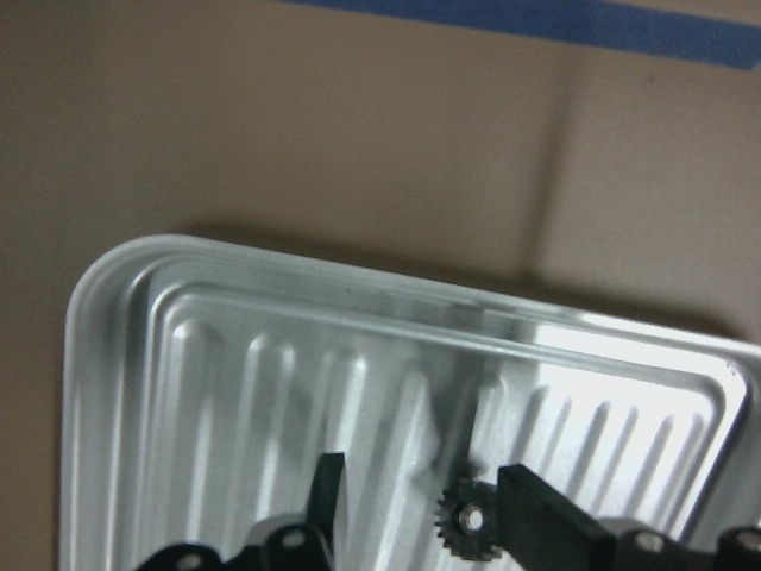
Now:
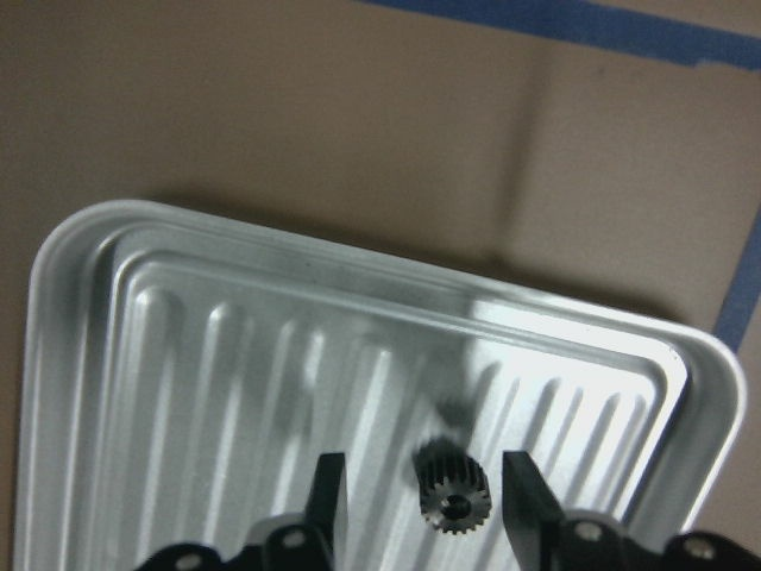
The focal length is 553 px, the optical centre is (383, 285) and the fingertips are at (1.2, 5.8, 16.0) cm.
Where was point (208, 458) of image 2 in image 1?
[251, 490]
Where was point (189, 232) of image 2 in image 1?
[224, 263]
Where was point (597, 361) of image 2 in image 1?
[652, 379]
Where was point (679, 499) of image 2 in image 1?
[740, 519]
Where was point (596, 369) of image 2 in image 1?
[651, 388]
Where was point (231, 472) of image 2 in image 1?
[274, 504]
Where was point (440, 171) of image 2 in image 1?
[473, 189]
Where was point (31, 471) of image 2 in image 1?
[73, 511]
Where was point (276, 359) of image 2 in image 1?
[318, 389]
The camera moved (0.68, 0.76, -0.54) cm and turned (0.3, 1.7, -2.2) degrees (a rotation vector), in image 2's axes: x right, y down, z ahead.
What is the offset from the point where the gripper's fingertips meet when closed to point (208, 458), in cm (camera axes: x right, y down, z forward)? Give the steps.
Same point in image 1: (251, 490)
Lens distortion: small
With the camera's turn undone = (251, 490) rotated by (-0.3, -1.7, 2.2) degrees = (225, 489)
Parallax in y = 489 − 458 = 31 px
Pixels from centre = 489 − 285 = 204 px
Depth = (focal length × move down − pixels from centre × move ahead) ÷ parallax = (553 × 0.76 − 204 × (-0.54)) ÷ 31 = (420.28 − (-110.16)) ÷ 31 = 530.44 ÷ 31 = 17.1 cm
Right of the camera = (x − centre x) × depth ÷ focal length = (208 − 383) × 17.1 ÷ 553 = -5.4 cm
Down from the camera = (y − centre y) × depth ÷ focal length = (458 − 285) × 17.1 ÷ 553 = 5.3 cm
Offset = (right, down, depth) − fingertips = (-5.4, 5.3, 17.1) − (1.2, 5.8, 16.0) = (-6.6, -0.5, 1.1) cm
Between the fingers? no
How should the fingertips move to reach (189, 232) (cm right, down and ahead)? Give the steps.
Same point in image 1: (224, 263)
Lens distortion: small
With the camera's turn undone = (224, 263) rotated by (-0.3, -1.7, 2.2) degrees = (207, 259)
Parallax in y = 259 − 232 = 27 px
Pixels from centre = 259 − 285 = -26 px
Depth = (focal length × move down − pixels from centre × move ahead) ÷ parallax = (553 × 0.76 − (-26) × (-0.54)) ÷ 27 = (420.28 − 14.04) ÷ 27 = 406.24 ÷ 27 = 15.0 cm
Right of the camera = (x − centre x) × depth ÷ focal length = (189 − 383) × 15.0 ÷ 553 = -5.3 cm
Down from the camera = (y − centre y) × depth ÷ focal length = (232 − 285) × 15.0 ÷ 553 = -1.4 cm
Offset = (right, down, depth) − fingertips = (-5.3, -1.4, 15.0) − (1.2, 5.8, 16.0) = (-6.5, -7.2, -1.0) cm
Between the fingers? no
